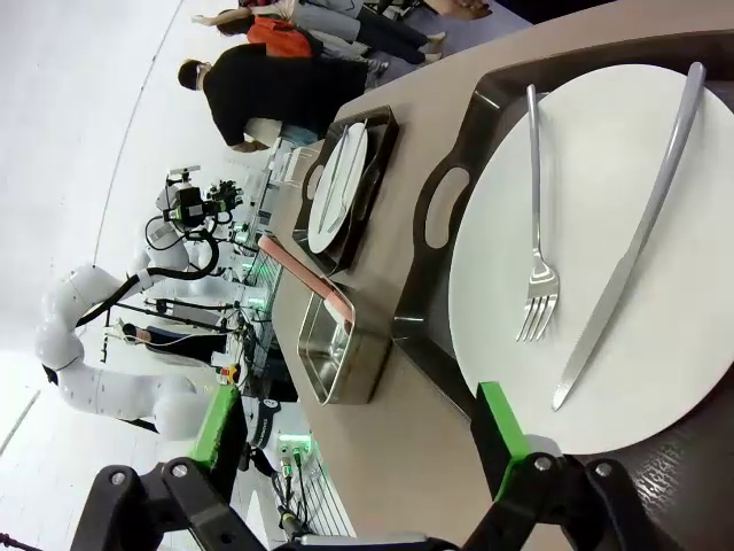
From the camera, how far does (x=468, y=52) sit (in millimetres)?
465

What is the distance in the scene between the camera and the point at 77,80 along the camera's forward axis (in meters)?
3.077

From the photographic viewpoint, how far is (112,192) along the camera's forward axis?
3.574 m

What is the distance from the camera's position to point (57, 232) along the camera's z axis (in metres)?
3.392

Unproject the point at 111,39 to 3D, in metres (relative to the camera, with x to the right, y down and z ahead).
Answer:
(-2.605, -2.463, 3.105)

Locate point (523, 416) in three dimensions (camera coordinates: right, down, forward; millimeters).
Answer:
(100, 86, 249)

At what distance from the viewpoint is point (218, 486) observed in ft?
0.323

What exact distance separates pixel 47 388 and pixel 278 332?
145.44 inches

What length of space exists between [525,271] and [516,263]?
11 mm

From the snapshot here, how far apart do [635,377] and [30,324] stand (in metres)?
5.035

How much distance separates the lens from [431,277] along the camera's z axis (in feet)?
1.359

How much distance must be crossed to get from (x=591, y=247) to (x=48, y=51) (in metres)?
4.881

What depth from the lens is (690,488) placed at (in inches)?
5.72

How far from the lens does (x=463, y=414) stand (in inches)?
11.99

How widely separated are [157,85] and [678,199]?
4.434 metres

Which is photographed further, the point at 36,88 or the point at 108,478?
the point at 36,88

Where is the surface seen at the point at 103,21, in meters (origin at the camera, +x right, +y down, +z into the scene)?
(-2.713, -2.675, 3.002)

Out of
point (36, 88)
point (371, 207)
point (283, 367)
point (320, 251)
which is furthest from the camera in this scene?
point (36, 88)

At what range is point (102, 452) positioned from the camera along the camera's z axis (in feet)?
9.069

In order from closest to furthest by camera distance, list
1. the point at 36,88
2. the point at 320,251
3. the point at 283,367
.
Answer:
the point at 320,251 → the point at 283,367 → the point at 36,88

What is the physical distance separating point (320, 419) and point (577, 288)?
1.517ft

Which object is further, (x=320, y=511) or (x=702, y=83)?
(x=320, y=511)

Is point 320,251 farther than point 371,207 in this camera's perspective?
Yes
